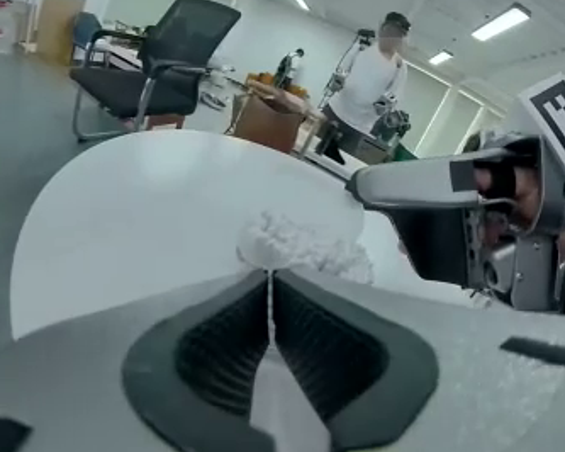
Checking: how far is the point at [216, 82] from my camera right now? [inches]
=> about 194.6 in
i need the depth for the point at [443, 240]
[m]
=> about 0.185 m
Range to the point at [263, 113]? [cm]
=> about 90.2 cm
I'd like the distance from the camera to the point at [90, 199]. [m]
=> about 0.173 m
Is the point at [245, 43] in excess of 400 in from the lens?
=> no
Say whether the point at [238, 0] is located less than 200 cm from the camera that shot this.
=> no
